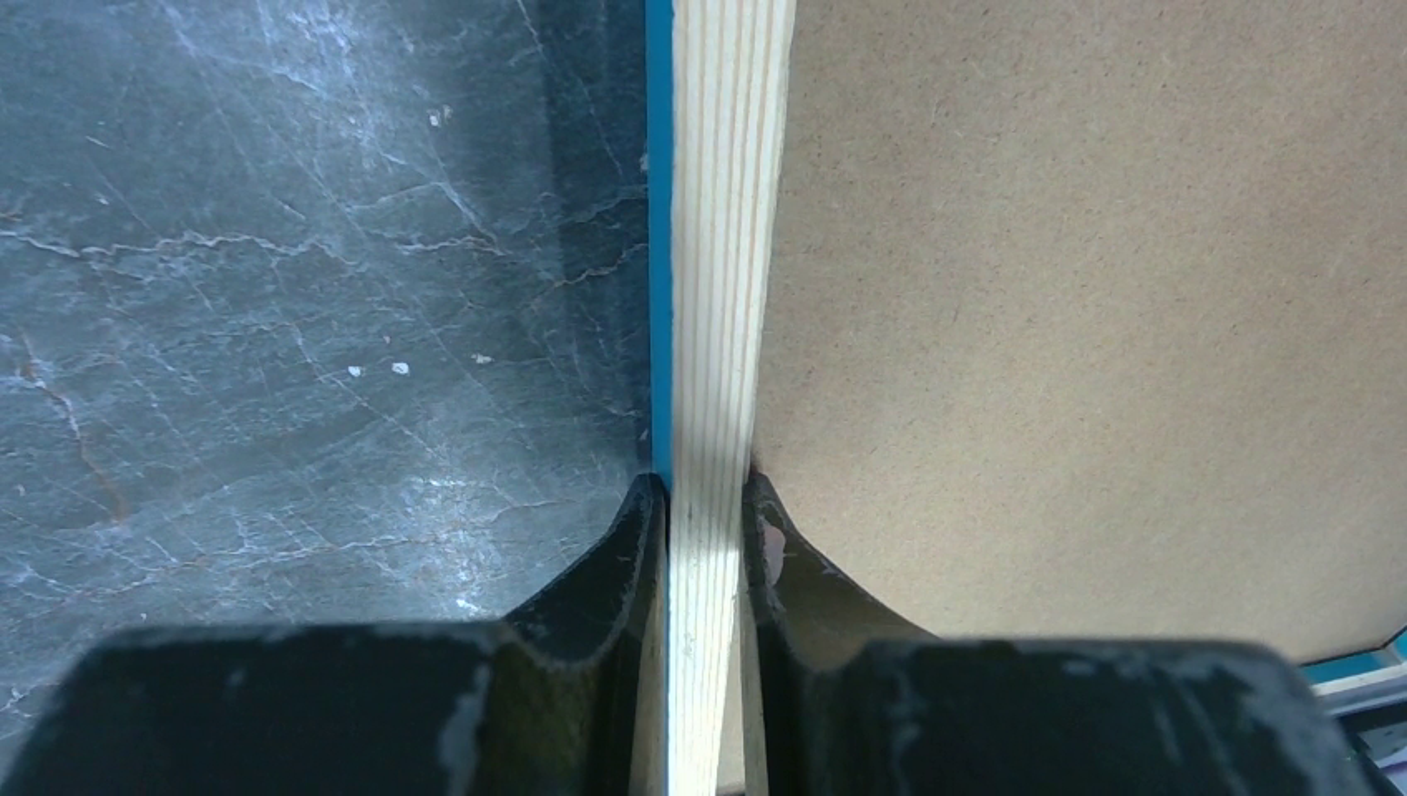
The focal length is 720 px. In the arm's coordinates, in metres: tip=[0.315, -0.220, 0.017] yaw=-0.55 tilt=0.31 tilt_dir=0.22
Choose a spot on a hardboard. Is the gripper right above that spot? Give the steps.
Hardboard: pixel (1082, 443)
Spot straight below the gripper: (701, 477)
Error right in the picture ≈ 0.090 m
Error up in the picture ≈ -0.005 m (as if seen from straight overhead; perspective puts the point's pixel above the landing spot)
Picture right, in the arm's axes = (cos(yaw), sin(yaw)) = (cos(-0.55), sin(-0.55)) = (0.853, -0.523)
Picture up, in the arm's axes = (-sin(yaw), cos(yaw)) = (0.523, 0.853)
Move = error right × picture right + error up × picture up = 0.090 × (0.853, -0.523) + (-0.005) × (0.523, 0.853) = (0.074, -0.051) m
New position = tip + move = (0.315, -0.220) + (0.074, -0.051) = (0.389, -0.271) m
Distance to move = √(0.074² + (-0.051)²) = 0.090 m
Lined up (within 0.02 m)? 0.090 ≥ 0.02, so no
